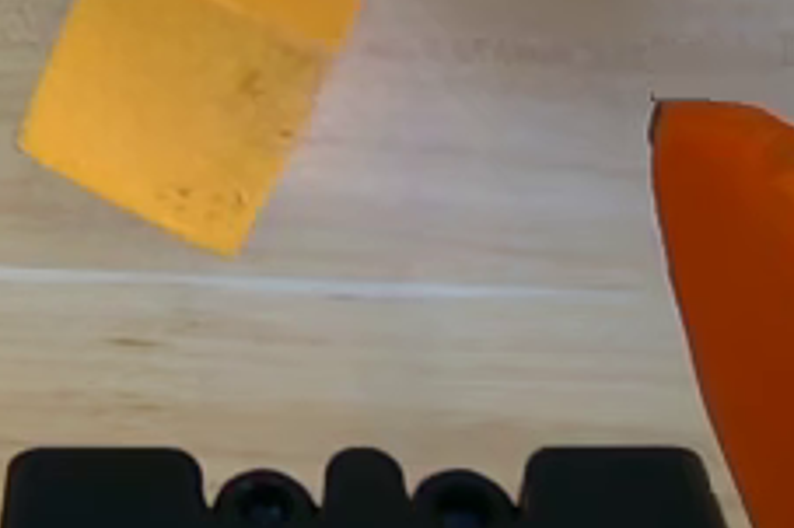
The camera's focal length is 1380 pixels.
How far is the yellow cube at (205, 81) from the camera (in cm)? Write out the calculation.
True span ≈ 3.9 cm
Edge pixels: (72, 15), (300, 129)
Span in the image = √((300 - 72)² + (129 - 15)²) = 255 px
Distance from the camera = focal length × true span / span in the image = 1380 × 3.9 / 255 = 21.1 cm
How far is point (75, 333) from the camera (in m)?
0.27
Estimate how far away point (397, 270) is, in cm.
25.5
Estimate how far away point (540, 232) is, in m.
0.25
